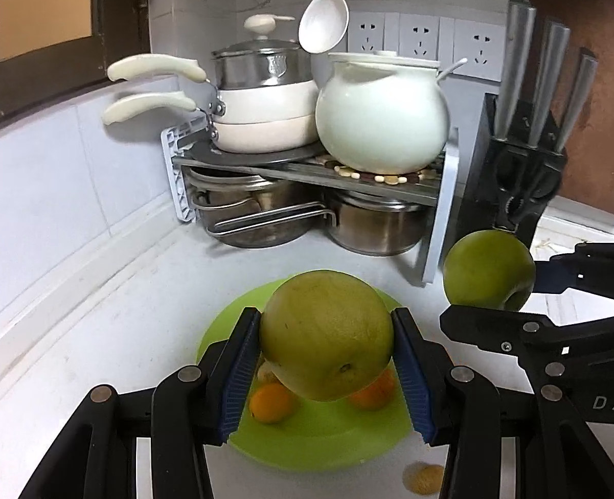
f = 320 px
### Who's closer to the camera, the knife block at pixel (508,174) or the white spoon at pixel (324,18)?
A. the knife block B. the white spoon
A

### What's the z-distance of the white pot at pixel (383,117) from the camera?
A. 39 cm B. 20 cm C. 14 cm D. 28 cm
D

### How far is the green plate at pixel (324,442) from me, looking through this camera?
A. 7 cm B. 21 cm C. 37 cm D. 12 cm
B

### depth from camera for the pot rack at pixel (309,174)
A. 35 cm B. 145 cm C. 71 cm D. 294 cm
A

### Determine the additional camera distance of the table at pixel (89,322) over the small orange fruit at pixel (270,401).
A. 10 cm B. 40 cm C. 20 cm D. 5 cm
A

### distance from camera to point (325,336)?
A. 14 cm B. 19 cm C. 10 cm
C

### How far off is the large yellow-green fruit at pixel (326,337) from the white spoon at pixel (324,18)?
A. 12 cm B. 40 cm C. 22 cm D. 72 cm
B

